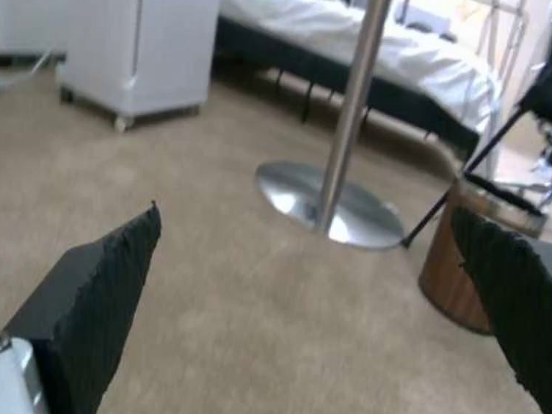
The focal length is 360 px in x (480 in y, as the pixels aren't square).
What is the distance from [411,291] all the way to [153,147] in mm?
889

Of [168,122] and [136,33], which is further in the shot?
[168,122]

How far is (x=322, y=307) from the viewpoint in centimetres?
77.2

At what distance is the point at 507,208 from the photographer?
0.779 m

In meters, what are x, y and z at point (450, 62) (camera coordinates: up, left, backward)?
(0.592, -0.950, -1.944)

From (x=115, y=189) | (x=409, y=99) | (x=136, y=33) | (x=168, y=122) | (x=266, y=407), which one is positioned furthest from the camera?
(x=409, y=99)

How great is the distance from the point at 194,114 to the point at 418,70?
1.242 metres

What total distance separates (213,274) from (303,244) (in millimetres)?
299

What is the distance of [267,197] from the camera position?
1.151 m

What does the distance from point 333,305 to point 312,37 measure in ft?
5.454

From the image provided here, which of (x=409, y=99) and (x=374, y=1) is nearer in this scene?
(x=374, y=1)

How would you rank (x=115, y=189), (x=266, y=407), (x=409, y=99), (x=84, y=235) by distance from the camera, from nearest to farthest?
(x=266, y=407)
(x=84, y=235)
(x=115, y=189)
(x=409, y=99)

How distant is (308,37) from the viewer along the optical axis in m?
2.170

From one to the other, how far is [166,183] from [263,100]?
1502 mm

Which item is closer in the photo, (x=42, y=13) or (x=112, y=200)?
(x=112, y=200)

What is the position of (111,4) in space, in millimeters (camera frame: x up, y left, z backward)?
(485, 522, -1149)

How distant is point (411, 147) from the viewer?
267.9 cm

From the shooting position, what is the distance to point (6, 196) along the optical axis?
2.497 ft

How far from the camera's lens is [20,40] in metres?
1.438

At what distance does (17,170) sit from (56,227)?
231 millimetres

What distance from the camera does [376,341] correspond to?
72.7cm

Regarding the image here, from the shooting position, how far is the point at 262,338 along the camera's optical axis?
643 millimetres

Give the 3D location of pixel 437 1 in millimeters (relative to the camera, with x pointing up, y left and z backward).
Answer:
(1864, -1962, -4333)
